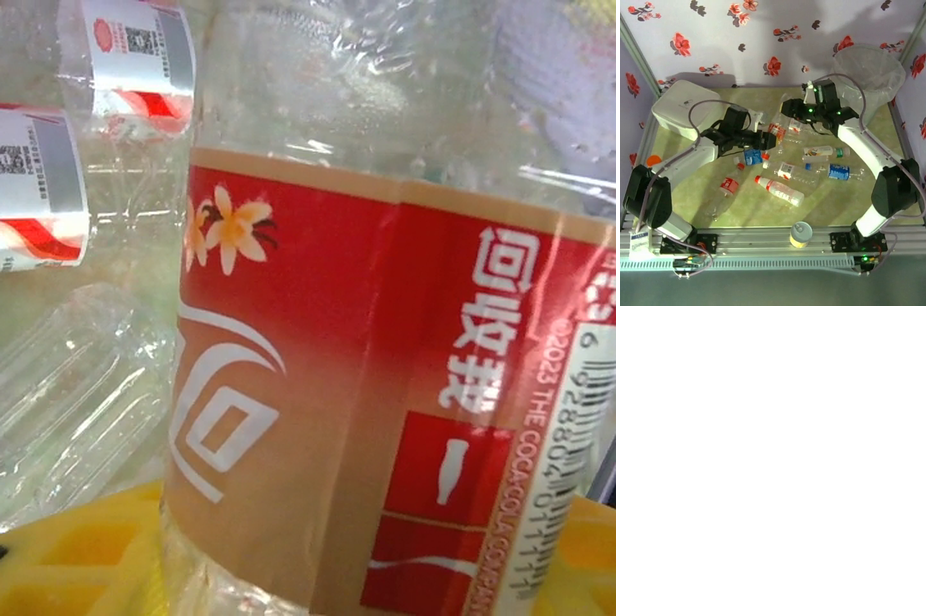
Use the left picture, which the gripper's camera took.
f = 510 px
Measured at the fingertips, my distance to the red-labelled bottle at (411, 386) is 4.9 cm.
